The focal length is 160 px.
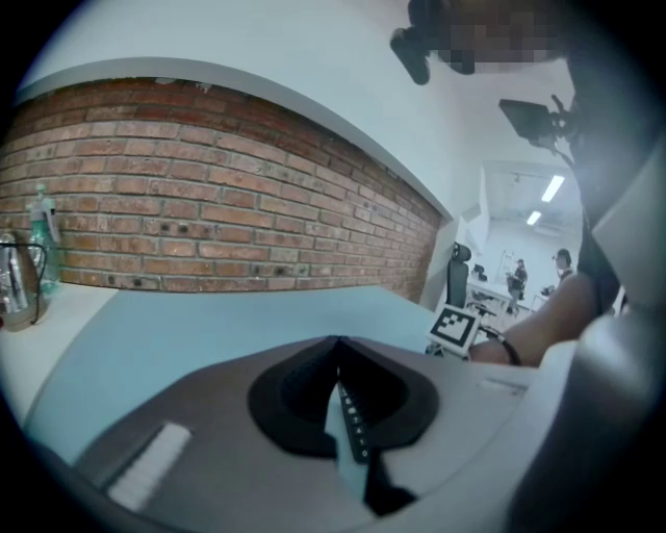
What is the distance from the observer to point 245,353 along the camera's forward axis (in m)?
0.29

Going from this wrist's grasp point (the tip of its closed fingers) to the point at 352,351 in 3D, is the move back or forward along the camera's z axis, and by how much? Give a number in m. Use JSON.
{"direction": "back", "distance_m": 0.019}

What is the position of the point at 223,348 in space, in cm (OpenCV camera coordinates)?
(-24.5, 18.7, 27.8)

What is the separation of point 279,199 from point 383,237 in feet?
2.05

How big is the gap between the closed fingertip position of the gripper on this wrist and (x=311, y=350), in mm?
32

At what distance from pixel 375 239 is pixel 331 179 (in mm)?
413

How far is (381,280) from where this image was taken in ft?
3.30

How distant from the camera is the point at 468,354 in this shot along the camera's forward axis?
0.15 meters

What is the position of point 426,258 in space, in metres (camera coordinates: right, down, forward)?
(0.869, -0.042, 1.397)

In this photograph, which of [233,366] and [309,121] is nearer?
[233,366]

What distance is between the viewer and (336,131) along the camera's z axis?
500 mm

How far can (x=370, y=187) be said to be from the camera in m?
0.75

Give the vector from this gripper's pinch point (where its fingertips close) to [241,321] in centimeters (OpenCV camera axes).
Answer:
(-26.3, 10.6, 27.0)

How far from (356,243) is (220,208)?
0.60 metres

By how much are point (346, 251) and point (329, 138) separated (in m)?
0.50

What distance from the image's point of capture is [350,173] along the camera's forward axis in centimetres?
65.3

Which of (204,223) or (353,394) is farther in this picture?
(204,223)

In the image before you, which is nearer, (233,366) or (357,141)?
(233,366)

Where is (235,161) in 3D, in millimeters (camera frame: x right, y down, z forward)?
(-311, -316, 394)

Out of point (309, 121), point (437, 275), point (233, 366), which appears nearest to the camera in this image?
point (233, 366)

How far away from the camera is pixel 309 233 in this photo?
61.9 centimetres

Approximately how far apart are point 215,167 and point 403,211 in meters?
1.01

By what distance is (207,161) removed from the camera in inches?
13.60

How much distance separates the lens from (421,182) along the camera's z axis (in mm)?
779

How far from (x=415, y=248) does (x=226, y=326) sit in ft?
4.26

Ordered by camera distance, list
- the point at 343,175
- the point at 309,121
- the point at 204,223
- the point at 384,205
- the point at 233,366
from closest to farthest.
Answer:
the point at 233,366 < the point at 204,223 < the point at 309,121 < the point at 343,175 < the point at 384,205

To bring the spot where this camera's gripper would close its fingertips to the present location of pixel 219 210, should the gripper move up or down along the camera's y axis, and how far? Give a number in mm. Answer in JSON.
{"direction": "up", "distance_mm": 215}
